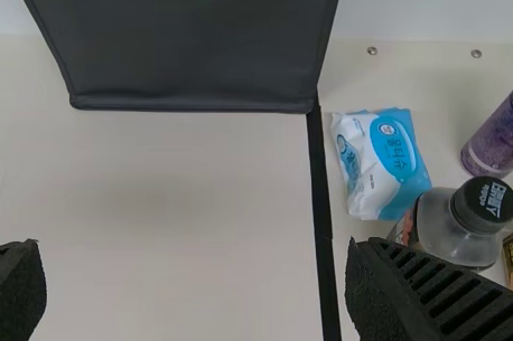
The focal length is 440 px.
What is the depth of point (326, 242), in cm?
47.0
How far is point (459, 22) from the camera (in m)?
0.577
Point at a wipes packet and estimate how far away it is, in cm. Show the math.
Pixel: (384, 170)
Edges: (343, 171), (419, 155)
Size in pixels = sqrt((419 - 343)**2 + (171 - 155)**2) = 78 px
Actual size ~ 8.0 cm
Depth = focal length * actual size / size in pixels = 440 * 8.0 / 78 = 45.1 cm
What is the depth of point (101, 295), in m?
0.439
